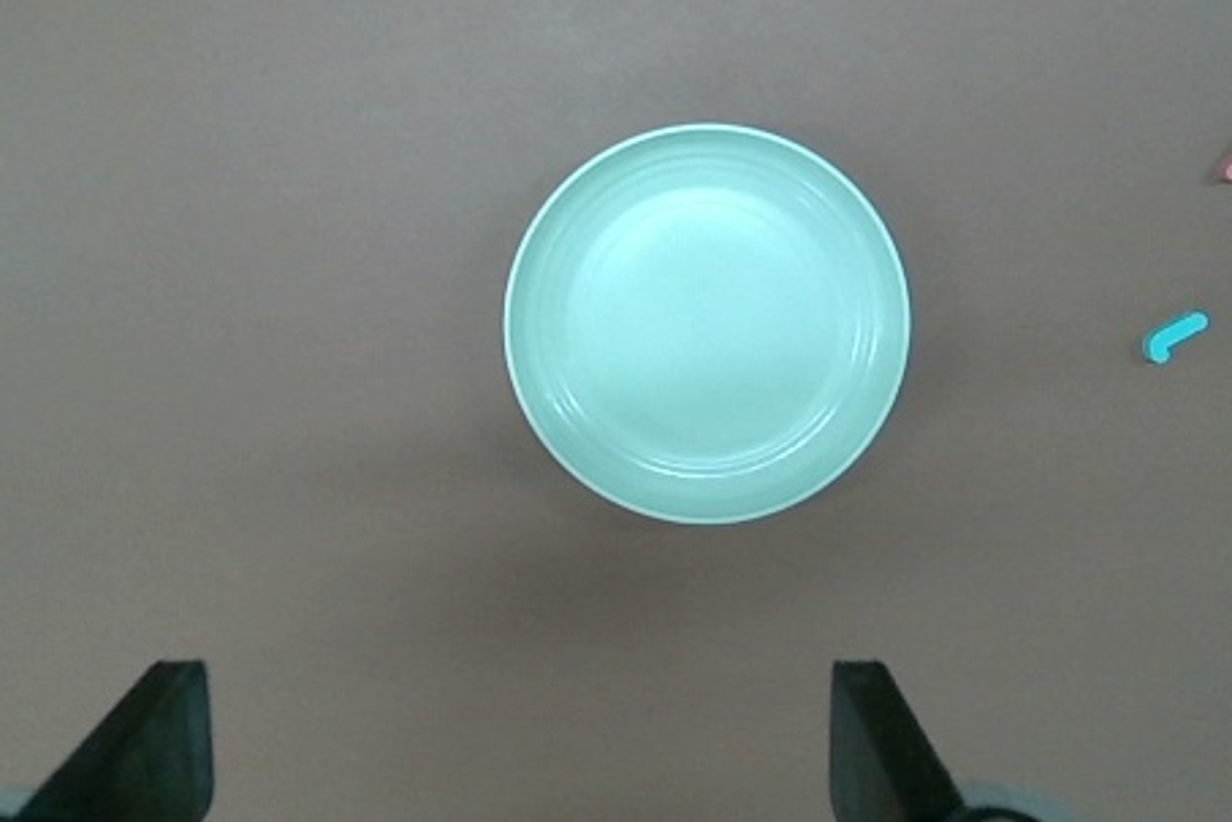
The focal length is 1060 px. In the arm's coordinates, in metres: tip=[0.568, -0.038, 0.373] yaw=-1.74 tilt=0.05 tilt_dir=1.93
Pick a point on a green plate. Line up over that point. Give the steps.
Green plate: at (704, 316)
Spot straight below the gripper: (604, 323)
Offset right in the picture: about 0.050 m
Offset up in the picture: about 0.003 m
Picture right, in the arm's axes = (cos(yaw), sin(yaw)) = (cos(-1.74), sin(-1.74)) = (-0.168, -0.986)
Picture up, in the arm's axes = (-sin(yaw), cos(yaw)) = (0.986, -0.168)
Move = offset right * picture right + offset up * picture up = 0.050 * (-0.168, -0.986) + 0.003 * (0.986, -0.168) = (-0.005, -0.050) m
Goal = tip + move = (0.568, -0.038) + (-0.005, -0.050) = (0.563, -0.088) m
Length of the move = sqrt((-0.005)^2 + (-0.050)^2) = 0.050 m
Lined up to begin with (within 0.02 m)? 0.050 >= 0.02, so no
